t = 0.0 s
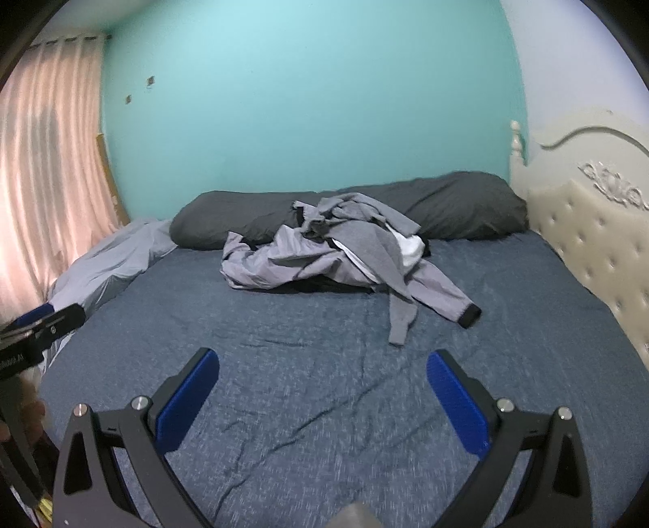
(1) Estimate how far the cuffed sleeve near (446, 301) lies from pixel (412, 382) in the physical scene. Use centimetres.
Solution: 27.2
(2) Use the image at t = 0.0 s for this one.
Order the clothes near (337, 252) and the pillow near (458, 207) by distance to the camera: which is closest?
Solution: clothes
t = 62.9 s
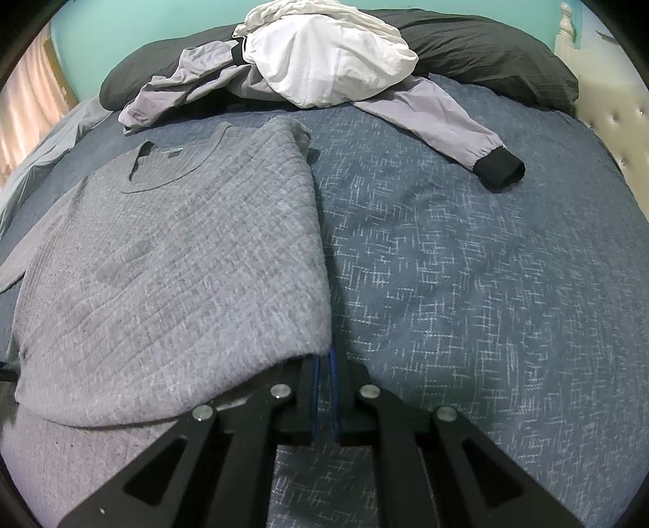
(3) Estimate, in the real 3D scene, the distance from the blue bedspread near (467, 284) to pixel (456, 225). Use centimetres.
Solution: 5.3
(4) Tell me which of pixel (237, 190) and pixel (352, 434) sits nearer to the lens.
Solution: pixel (352, 434)
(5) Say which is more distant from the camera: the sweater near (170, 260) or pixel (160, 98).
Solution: pixel (160, 98)
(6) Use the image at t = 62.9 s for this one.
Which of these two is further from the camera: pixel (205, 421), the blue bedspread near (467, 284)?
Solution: blue bedspread near (467, 284)
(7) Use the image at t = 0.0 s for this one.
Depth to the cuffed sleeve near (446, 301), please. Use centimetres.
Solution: 61.5
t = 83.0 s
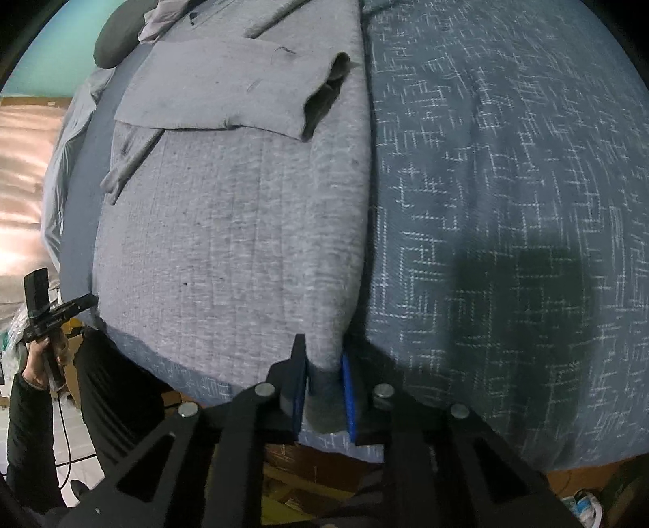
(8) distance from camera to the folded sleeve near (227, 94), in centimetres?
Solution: 17.0
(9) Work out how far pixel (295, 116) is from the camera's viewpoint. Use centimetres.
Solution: 13.6
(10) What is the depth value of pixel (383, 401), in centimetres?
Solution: 7.1
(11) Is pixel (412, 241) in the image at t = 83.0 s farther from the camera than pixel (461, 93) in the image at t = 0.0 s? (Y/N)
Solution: N
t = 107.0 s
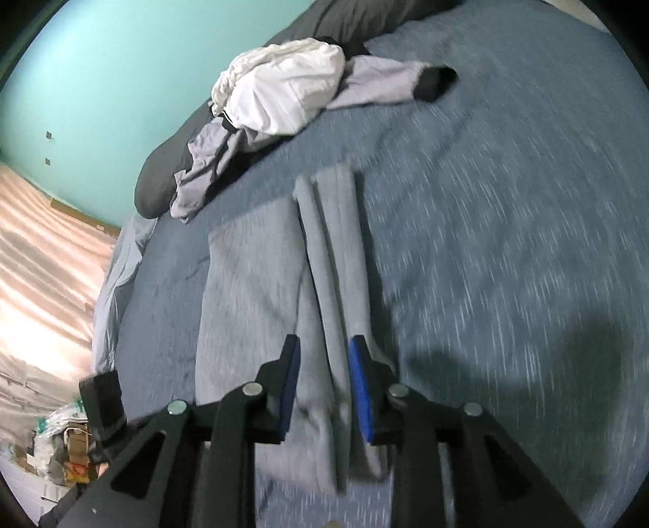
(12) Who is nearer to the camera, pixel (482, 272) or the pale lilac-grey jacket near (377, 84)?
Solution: pixel (482, 272)
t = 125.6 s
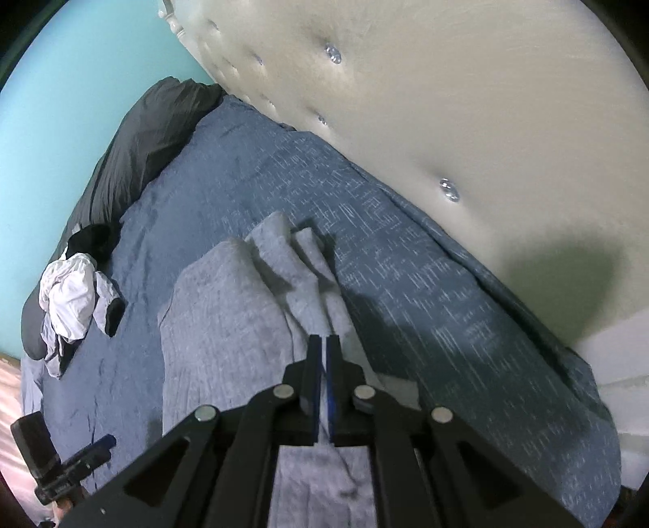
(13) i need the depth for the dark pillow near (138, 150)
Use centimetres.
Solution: 52.4
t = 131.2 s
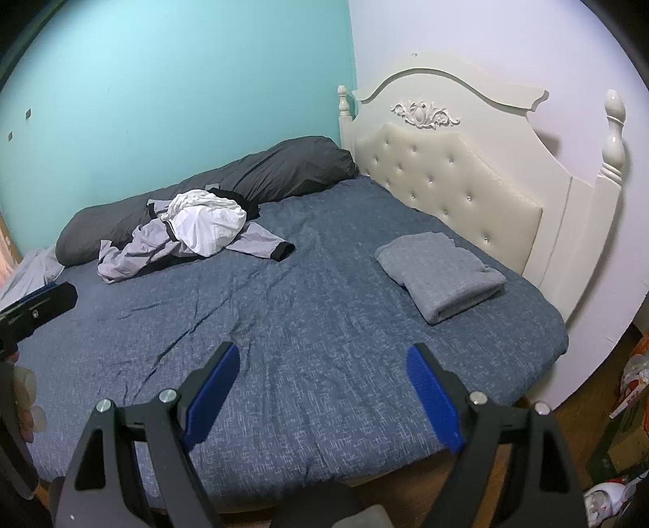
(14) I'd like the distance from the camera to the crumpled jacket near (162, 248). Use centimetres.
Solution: 73.3
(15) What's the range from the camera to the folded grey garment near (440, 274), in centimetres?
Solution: 50.7
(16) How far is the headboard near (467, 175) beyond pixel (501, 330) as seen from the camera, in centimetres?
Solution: 19.0
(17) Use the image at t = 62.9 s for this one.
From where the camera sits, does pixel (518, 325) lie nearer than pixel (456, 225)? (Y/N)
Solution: Y
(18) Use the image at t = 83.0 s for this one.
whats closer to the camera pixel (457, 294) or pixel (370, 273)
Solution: pixel (457, 294)
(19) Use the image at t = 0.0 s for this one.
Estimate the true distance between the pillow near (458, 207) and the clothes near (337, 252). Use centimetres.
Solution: 56.2
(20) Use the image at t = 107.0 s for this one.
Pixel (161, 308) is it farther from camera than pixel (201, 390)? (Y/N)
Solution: Y
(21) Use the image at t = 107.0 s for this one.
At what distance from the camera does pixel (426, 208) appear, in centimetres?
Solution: 19.6
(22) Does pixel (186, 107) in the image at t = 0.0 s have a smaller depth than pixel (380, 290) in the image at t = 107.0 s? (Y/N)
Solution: N
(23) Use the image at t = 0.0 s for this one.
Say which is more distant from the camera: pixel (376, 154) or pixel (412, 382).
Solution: pixel (376, 154)
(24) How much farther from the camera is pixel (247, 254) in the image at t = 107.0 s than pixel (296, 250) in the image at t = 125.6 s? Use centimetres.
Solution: 9.4
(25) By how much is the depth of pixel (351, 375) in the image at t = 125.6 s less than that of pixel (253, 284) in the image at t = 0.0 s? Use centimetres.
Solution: 66.8
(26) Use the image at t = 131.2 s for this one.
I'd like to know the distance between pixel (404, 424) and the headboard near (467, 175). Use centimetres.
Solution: 66.3
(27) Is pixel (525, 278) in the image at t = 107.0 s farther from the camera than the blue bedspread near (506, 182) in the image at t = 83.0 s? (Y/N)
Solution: Y
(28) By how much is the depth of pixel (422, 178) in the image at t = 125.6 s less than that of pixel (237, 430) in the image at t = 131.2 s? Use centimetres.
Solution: 17.8
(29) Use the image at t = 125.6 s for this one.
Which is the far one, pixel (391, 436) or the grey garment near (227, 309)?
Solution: grey garment near (227, 309)
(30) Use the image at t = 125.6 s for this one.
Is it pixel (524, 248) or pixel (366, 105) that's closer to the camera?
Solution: pixel (524, 248)
